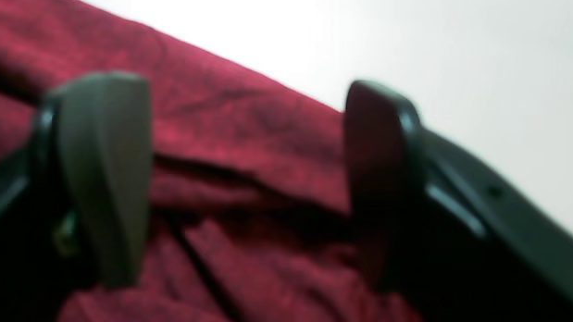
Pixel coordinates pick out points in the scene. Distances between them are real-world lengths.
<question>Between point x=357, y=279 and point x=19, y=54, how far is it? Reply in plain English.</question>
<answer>That's roughly 0.144m.</answer>
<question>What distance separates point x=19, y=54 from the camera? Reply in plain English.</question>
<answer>That's 0.173m.</answer>
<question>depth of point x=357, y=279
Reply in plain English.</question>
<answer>Close to 0.180m.</answer>
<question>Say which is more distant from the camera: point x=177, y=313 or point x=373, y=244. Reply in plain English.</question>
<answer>Point x=177, y=313 is deeper.</answer>
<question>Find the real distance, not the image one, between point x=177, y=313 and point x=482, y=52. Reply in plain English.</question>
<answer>Roughly 0.164m.</answer>
